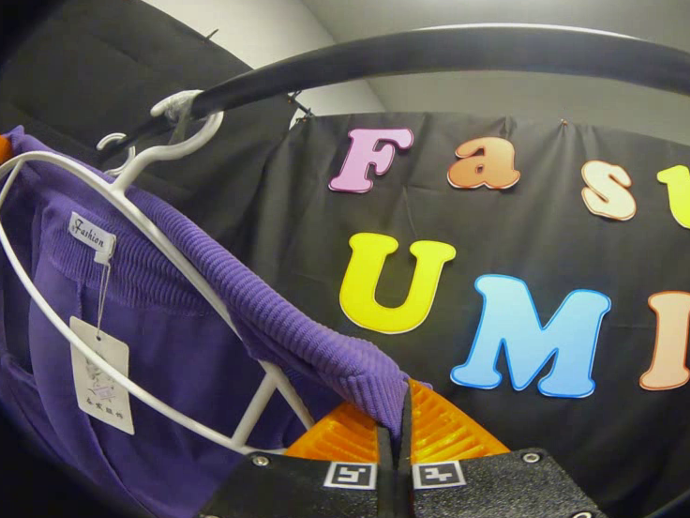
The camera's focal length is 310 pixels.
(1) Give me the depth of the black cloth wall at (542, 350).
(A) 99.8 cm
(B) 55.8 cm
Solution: (B) 55.8 cm
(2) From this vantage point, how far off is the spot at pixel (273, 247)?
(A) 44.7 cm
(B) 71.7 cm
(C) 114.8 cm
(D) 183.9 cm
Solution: (C) 114.8 cm
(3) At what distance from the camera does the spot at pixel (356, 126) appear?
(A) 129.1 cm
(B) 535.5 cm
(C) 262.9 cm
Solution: (A) 129.1 cm
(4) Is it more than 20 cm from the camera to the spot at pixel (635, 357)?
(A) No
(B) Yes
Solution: (B) Yes
